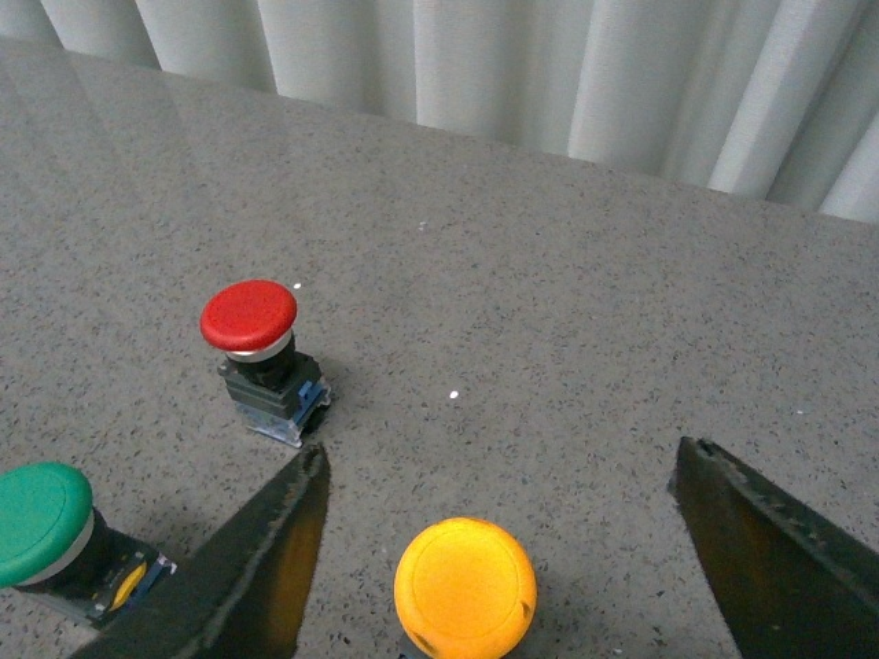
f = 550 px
fingertips to the yellow cap along approach axis ... 16mm
jaw alignment to the yellow cap ... left: 1mm, down: 61mm
